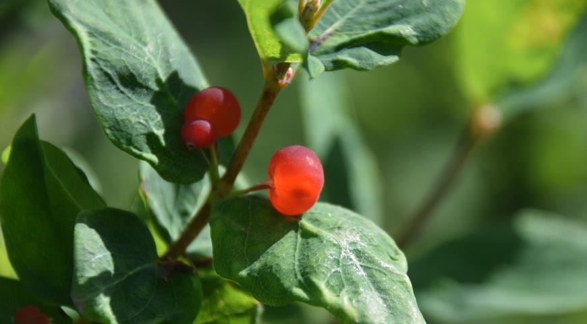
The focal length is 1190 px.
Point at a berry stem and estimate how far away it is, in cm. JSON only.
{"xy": [234, 163], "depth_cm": 12.7}
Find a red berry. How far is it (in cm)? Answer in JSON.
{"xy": [295, 179], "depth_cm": 12.2}
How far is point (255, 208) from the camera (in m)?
0.125
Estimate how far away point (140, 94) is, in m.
0.125
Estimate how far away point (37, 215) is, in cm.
12.6
